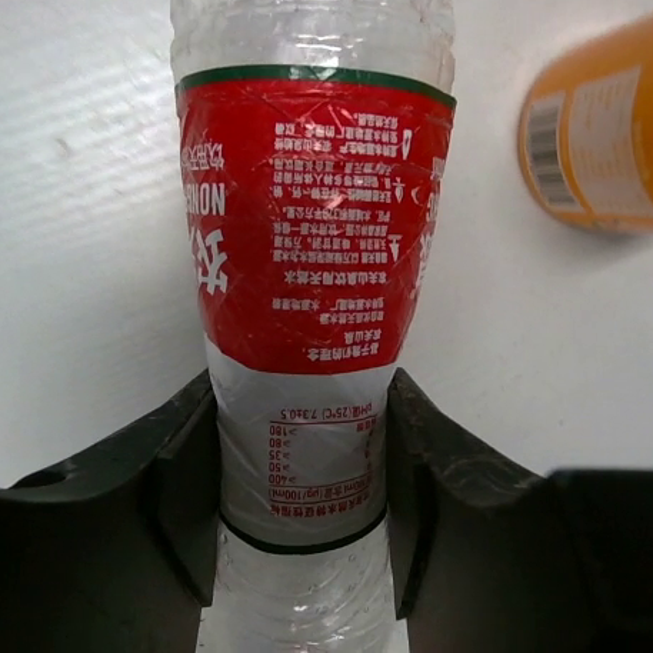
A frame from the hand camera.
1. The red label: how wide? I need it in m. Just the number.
0.047
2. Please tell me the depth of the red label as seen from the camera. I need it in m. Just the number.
0.093
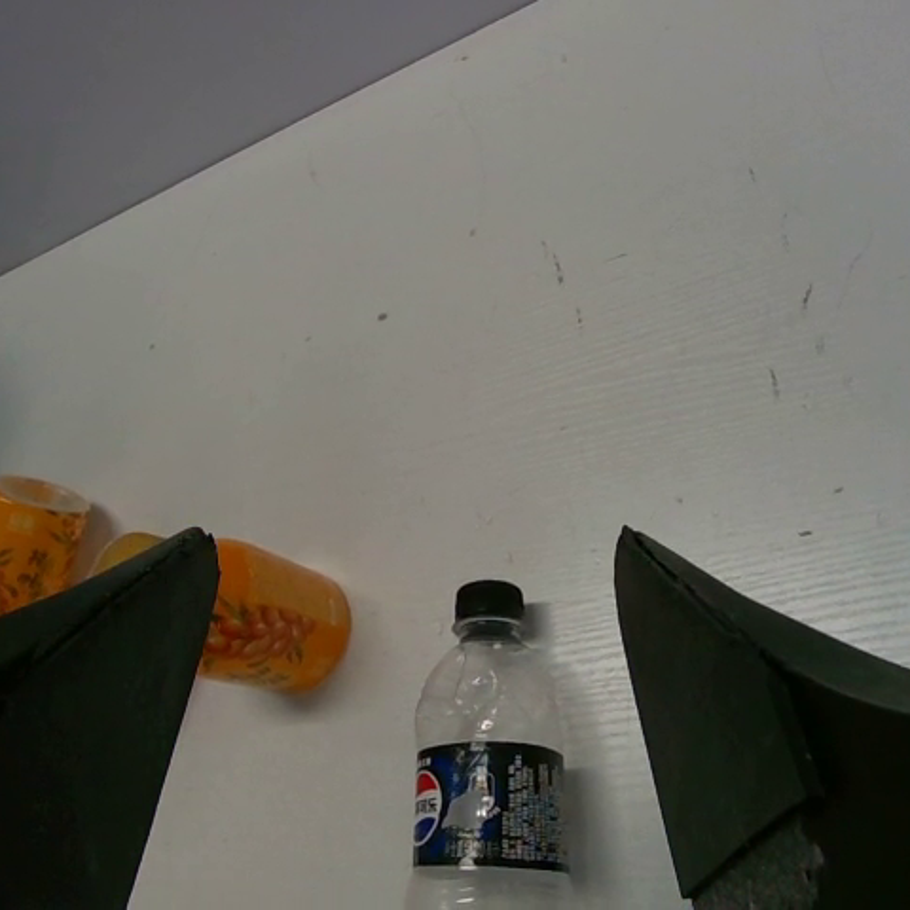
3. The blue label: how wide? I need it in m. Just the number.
0.053
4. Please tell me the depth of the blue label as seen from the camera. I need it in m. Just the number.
0.258
